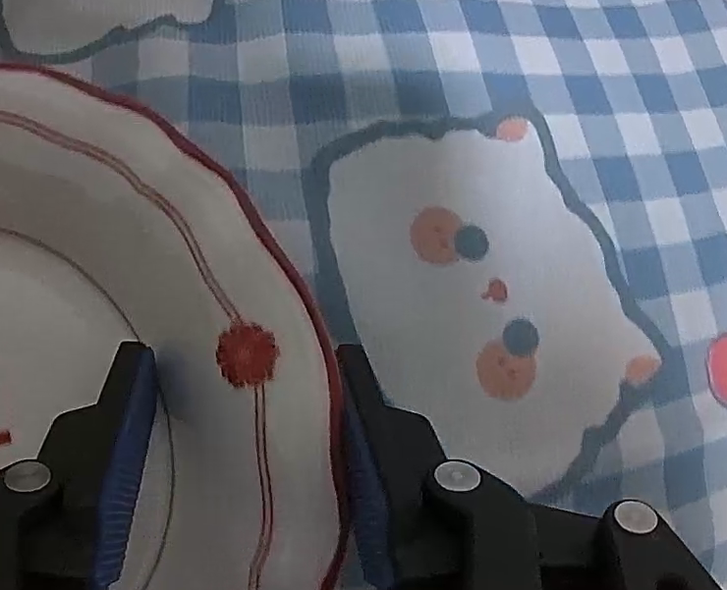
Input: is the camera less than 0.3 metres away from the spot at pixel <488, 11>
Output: Yep.
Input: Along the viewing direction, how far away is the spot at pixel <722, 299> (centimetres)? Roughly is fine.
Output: Around 16 centimetres.
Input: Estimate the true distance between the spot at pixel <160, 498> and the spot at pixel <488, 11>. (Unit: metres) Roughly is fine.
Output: Around 0.17 metres.
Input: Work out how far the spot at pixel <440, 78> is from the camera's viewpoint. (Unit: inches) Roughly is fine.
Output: Around 7 inches.
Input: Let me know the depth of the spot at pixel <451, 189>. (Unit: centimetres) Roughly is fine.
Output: Around 16 centimetres.
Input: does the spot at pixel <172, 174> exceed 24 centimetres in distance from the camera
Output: Nope.
